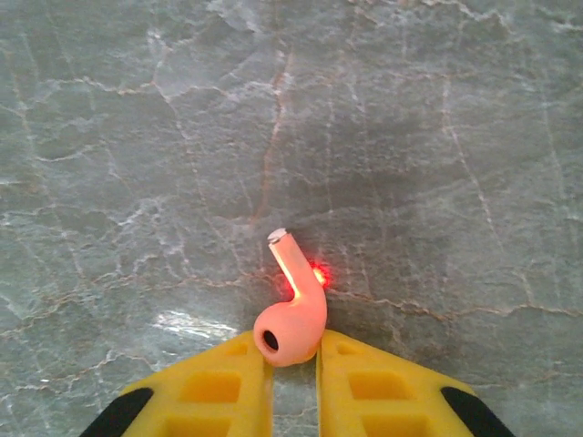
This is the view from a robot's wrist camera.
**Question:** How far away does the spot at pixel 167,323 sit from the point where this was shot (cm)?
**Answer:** 10.1

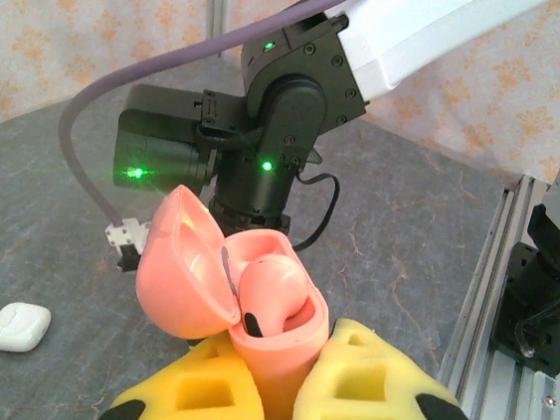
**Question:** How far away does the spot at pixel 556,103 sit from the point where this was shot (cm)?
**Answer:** 63.8

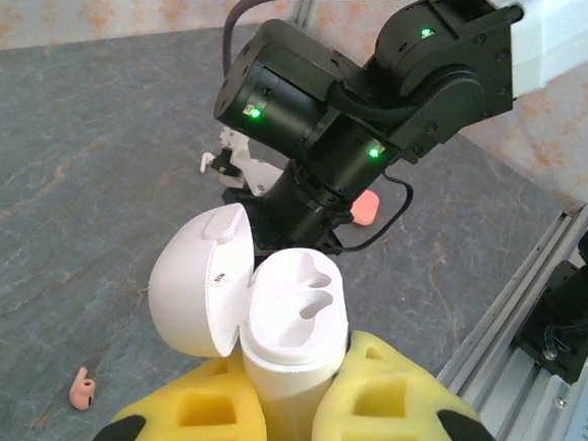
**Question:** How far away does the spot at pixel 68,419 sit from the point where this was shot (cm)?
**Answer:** 28.8

